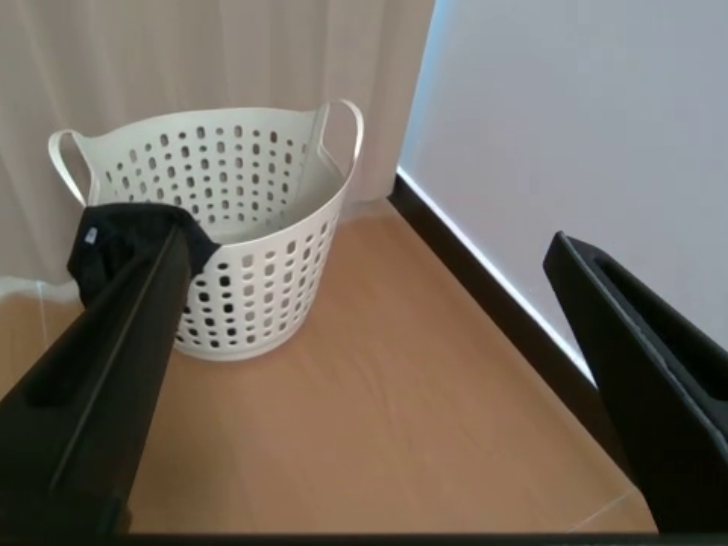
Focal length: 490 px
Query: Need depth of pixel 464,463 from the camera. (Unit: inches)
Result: Approx. 32.7 in.
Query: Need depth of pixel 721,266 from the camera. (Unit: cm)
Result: Approx. 64.6 cm.
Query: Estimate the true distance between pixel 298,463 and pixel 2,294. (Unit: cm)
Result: Approx. 68.3 cm.
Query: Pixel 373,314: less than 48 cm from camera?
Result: Nope.
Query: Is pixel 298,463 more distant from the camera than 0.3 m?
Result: Yep.
